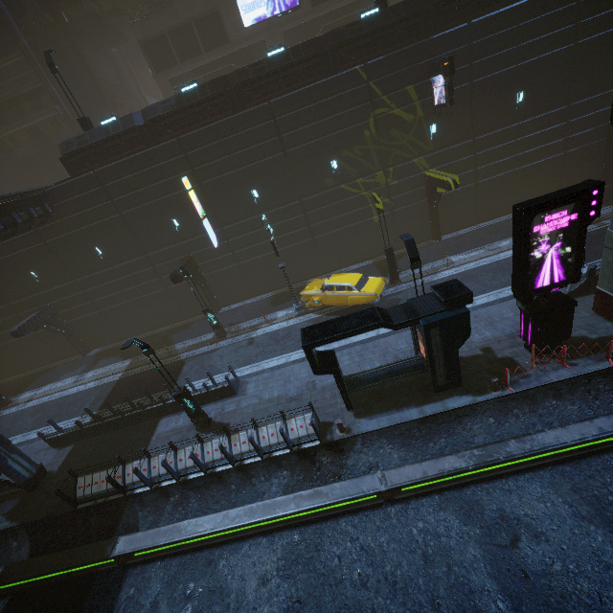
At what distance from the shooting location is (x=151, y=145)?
1944cm

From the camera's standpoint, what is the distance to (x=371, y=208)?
21797 millimetres

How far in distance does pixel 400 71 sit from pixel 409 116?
2.42 m

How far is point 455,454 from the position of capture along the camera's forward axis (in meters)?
10.1

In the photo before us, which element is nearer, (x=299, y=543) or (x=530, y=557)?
(x=530, y=557)

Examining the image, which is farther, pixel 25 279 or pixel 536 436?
pixel 25 279

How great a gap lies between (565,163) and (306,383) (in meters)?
23.4

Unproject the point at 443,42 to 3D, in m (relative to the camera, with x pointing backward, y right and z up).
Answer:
(-17.47, 7.83, 15.04)

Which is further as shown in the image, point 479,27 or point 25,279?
point 25,279

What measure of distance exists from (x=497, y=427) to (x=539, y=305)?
4583mm

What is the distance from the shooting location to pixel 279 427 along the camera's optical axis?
11258 mm

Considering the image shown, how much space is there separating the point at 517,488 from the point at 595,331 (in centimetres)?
706

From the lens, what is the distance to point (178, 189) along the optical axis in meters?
20.5

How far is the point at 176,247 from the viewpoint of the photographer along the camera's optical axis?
2233 centimetres

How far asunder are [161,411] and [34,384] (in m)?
16.4

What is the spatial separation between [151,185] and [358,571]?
22.6 meters

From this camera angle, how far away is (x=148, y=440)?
14.8 meters

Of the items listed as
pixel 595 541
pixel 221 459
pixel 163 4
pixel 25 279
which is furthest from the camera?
pixel 163 4

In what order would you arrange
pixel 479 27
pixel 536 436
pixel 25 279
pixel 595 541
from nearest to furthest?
1. pixel 595 541
2. pixel 536 436
3. pixel 479 27
4. pixel 25 279

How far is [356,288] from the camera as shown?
17172 millimetres

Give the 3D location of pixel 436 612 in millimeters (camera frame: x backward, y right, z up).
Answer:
(-7793, 3300, -7781)

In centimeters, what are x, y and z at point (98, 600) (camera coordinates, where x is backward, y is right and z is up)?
(-1059, -720, -1014)

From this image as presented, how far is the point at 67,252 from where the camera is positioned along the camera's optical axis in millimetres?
22234
